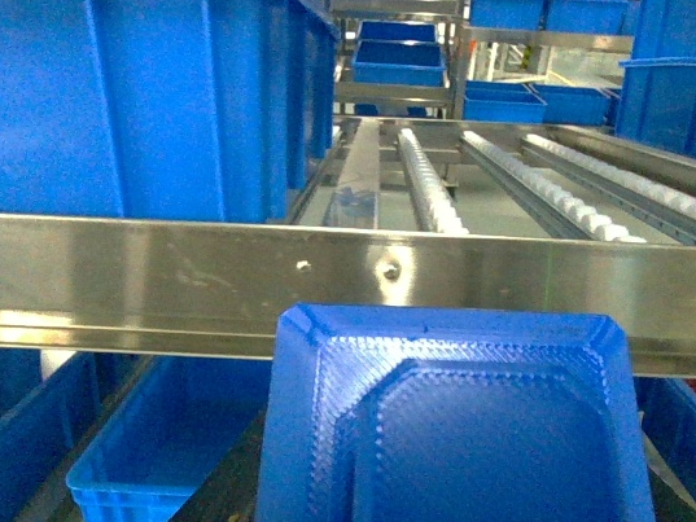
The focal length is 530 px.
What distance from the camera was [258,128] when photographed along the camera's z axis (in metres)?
0.334

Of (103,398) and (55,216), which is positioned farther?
(103,398)

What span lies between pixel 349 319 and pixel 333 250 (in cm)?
26.3

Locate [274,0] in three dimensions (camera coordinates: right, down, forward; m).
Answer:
(-0.044, -0.156, 0.323)

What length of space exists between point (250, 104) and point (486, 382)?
29.7 centimetres

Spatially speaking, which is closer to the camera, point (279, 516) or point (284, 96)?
point (279, 516)

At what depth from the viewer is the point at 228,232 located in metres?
0.323

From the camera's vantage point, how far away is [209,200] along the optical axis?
347 millimetres

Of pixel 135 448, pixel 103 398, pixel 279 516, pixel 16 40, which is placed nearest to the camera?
pixel 279 516

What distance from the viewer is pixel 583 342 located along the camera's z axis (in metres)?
0.062

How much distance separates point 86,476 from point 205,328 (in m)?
0.462

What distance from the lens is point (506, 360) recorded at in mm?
61

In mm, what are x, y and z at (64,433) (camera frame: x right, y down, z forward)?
(-466, 285, 874)

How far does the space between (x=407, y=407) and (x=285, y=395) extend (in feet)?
0.048

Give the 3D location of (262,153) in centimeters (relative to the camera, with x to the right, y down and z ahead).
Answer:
(-5.4, -6.9, 34.4)

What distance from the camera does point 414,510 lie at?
59 millimetres

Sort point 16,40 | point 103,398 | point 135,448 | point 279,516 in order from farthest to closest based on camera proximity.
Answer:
point 103,398 → point 135,448 → point 16,40 → point 279,516

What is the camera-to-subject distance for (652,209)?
663 mm

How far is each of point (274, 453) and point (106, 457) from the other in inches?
30.17

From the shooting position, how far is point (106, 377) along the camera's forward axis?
3.310 feet

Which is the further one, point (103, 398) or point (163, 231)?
point (103, 398)

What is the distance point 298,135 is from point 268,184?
0.105 m

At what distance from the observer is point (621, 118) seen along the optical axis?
1.128 m
